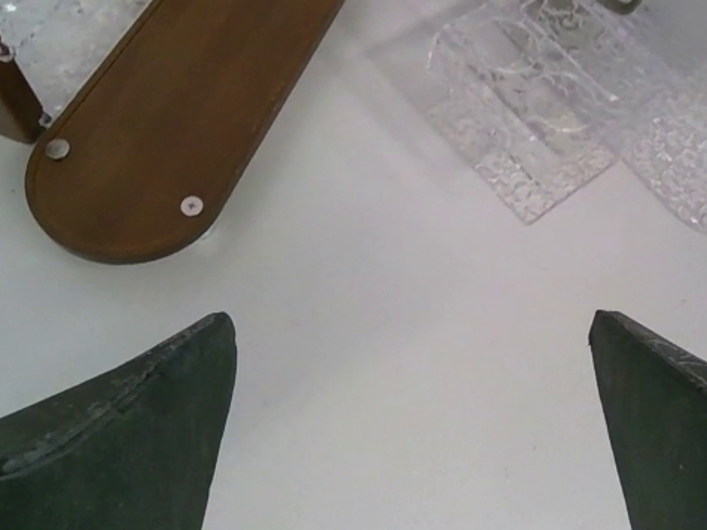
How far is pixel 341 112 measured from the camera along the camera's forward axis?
15.97 inches

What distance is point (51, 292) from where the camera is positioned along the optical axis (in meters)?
0.346

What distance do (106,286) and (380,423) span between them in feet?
0.523

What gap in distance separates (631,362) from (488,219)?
26.6 centimetres

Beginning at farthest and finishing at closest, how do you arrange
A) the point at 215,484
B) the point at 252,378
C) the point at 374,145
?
the point at 374,145, the point at 252,378, the point at 215,484

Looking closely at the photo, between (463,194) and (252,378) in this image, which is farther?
(463,194)

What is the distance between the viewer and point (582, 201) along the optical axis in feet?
1.273

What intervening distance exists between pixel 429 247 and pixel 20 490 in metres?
0.308

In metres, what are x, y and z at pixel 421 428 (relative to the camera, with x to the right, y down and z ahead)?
(0.036, 0.083, 0.325)

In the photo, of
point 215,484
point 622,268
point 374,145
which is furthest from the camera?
point 374,145

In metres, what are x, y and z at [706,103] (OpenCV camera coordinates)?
(0.251, -0.115, 0.428)

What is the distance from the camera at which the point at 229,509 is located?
0.305m

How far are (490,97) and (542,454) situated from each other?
19.6 centimetres

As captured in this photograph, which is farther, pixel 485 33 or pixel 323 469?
pixel 485 33

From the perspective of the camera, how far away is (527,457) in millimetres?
321

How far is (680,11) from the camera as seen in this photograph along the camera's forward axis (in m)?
0.468

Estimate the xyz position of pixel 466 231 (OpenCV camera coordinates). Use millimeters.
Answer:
(68, -20, 375)

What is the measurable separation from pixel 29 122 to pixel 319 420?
228mm

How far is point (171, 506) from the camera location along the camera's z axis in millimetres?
114

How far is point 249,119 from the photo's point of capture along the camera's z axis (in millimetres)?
369

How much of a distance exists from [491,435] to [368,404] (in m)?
0.066

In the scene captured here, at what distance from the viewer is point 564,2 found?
35.3cm

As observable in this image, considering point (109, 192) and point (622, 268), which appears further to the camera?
point (622, 268)
